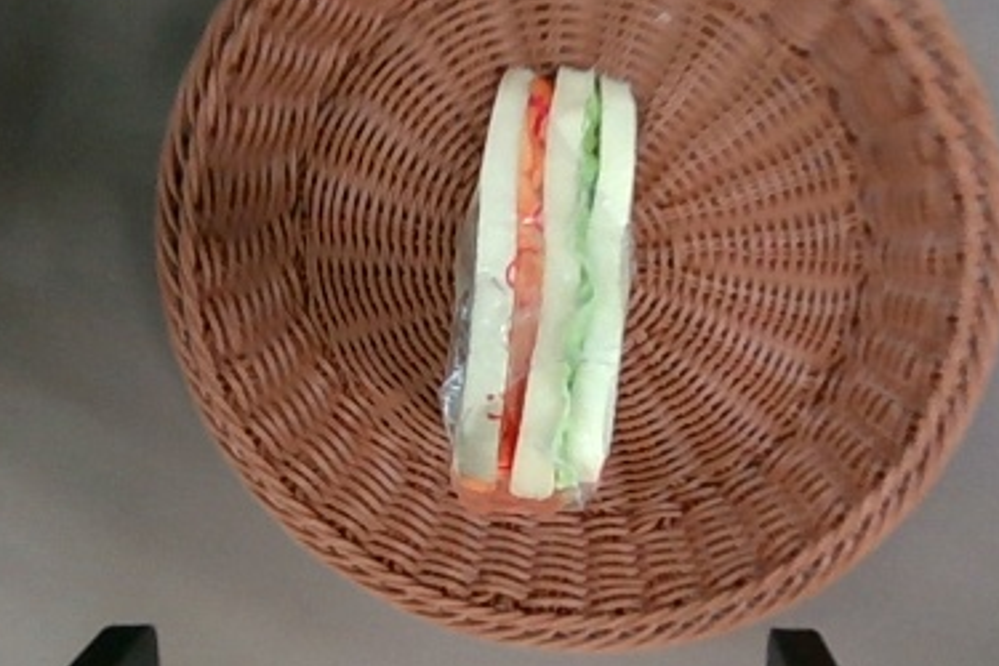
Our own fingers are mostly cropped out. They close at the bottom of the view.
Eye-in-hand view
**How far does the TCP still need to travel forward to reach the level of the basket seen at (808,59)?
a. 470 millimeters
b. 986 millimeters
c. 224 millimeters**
c. 224 millimeters

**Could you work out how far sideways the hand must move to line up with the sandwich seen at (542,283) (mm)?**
11 millimeters right

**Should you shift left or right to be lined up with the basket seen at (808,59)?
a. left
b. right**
b. right

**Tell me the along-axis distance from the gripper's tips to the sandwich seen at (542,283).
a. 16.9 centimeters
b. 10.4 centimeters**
a. 16.9 centimeters

